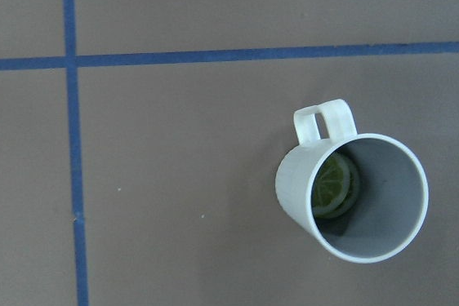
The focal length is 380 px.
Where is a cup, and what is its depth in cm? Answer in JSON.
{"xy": [385, 218], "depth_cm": 29.6}
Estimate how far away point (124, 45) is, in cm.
31.8
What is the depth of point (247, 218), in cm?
33.1
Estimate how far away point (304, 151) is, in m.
0.295
